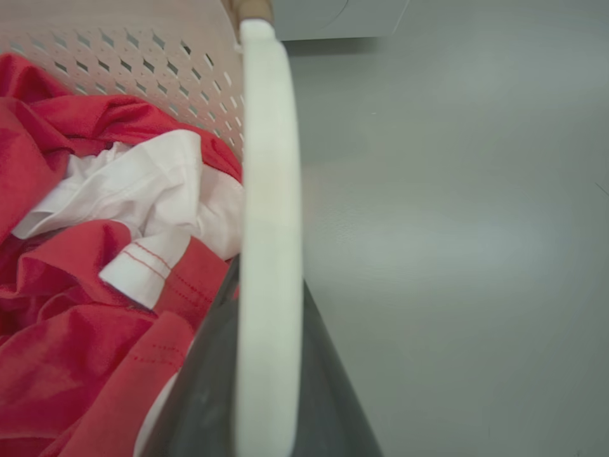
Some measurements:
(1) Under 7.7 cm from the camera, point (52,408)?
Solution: No
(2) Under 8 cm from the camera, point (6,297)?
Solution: No
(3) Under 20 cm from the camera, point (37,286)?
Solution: Yes
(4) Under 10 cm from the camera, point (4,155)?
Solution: No
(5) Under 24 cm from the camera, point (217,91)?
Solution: Yes
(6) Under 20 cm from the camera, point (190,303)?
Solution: Yes
